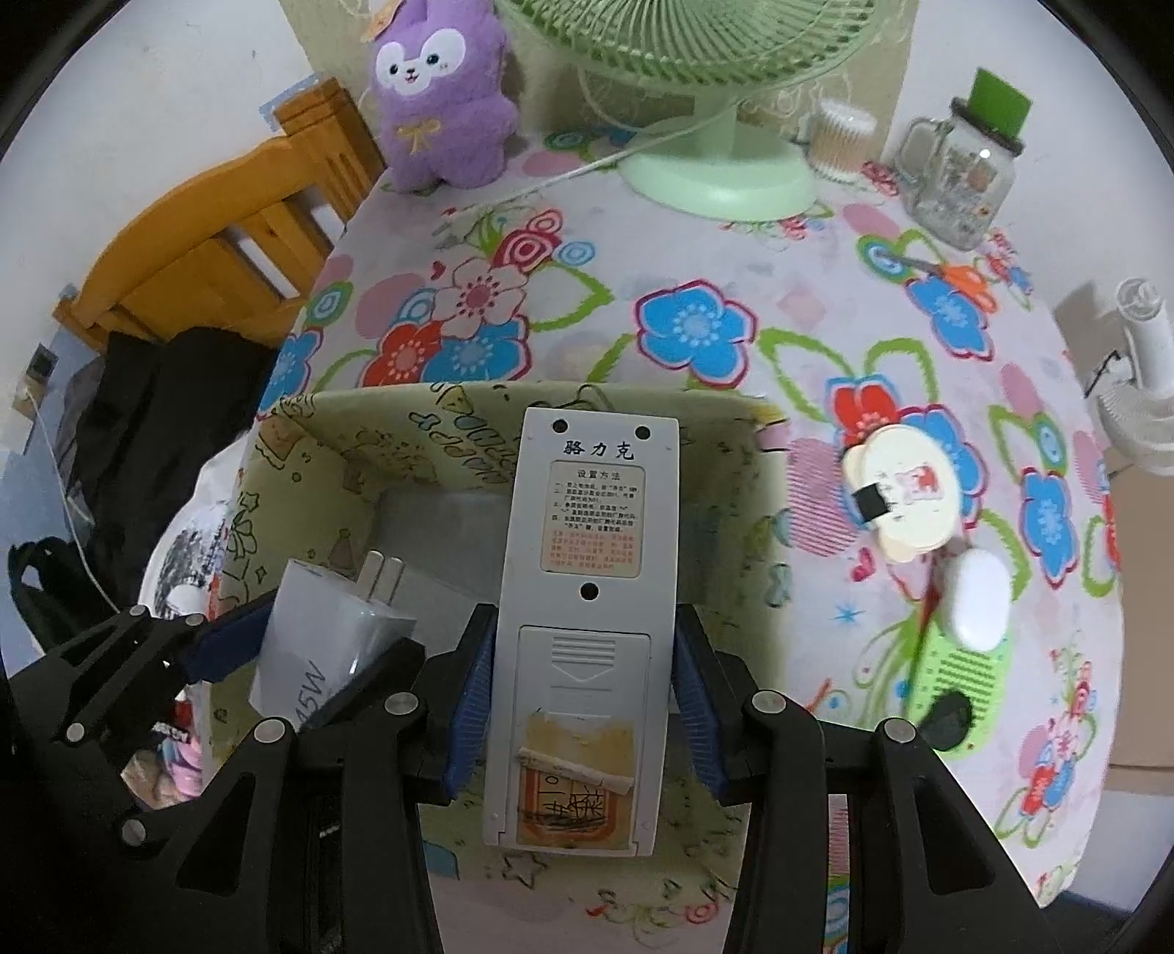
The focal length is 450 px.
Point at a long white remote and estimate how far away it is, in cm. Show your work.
Location: (588, 581)
Edges: (497, 626), (672, 639)
Size in the image = √((672 - 497)² + (639 - 626)²) = 175 px
Physical size ≈ 4.3 cm
Distance from the camera = focal length × physical size / size in the image = 450 × 4.3 / 175 = 11.1 cm
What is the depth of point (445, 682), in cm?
8.5
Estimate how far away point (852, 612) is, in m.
0.193
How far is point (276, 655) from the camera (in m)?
0.116
